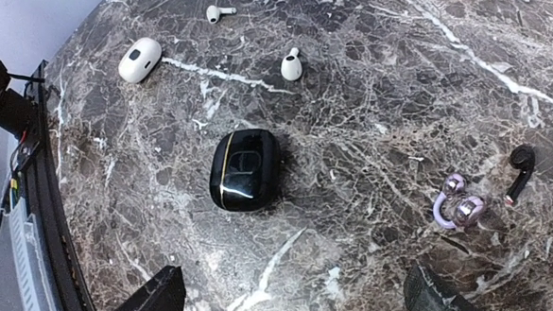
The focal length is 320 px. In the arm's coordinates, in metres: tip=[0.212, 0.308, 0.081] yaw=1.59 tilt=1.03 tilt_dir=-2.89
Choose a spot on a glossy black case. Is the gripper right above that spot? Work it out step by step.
Glossy black case: pixel (244, 175)
Spot straight below the gripper: (346, 290)
Offset right in the picture ≈ -0.052 m
Offset up in the picture ≈ 0.066 m
Picture right, in the arm's axes = (cos(yaw), sin(yaw)) = (cos(1.59), sin(1.59)) = (-0.019, 1.000)
Picture up, in the arm's axes = (-sin(yaw), cos(yaw)) = (-1.000, -0.019)
Move = offset right * picture right + offset up * picture up = -0.052 * (-0.019, 1.000) + 0.066 * (-1.000, -0.019) = (-0.065, -0.053) m
New position = tip + move = (0.212, 0.308) + (-0.065, -0.053) = (0.147, 0.255) m
Distance to move = sqrt((-0.065)^2 + (-0.053)^2) = 0.084 m
Lined up (within 0.02 m)? 0.084 >= 0.02, so no
